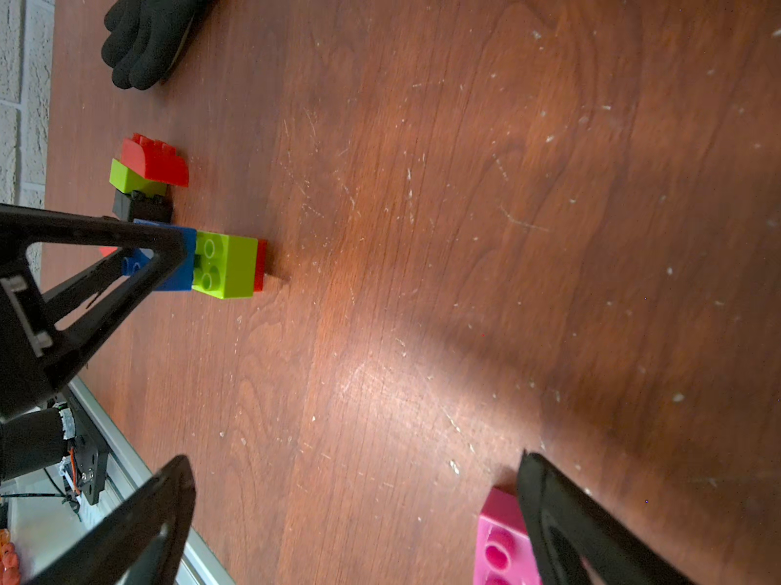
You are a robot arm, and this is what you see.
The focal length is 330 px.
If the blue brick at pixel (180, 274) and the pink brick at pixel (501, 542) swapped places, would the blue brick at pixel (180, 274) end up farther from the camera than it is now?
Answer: No.
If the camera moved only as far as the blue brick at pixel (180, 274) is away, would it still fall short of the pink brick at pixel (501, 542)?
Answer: No.
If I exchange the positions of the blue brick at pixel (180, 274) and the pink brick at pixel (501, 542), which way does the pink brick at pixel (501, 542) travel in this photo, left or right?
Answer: Left.
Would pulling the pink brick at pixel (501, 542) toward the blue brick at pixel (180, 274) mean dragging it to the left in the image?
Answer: Yes.
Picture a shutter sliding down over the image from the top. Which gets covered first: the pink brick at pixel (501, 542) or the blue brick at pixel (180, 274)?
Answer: The blue brick.
